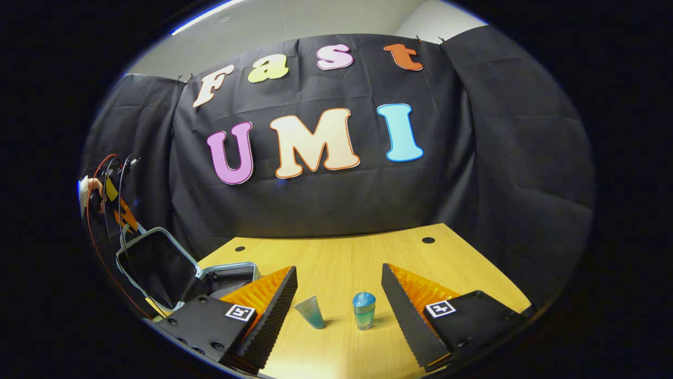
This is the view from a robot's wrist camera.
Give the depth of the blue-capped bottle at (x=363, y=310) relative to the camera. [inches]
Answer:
9
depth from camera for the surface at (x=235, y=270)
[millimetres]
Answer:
441
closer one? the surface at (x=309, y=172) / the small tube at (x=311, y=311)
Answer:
small tube at (x=311, y=311)
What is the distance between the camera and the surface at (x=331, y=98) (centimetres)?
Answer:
73
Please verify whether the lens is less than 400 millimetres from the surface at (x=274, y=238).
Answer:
No
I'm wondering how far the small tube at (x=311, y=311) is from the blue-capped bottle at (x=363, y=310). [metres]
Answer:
0.11
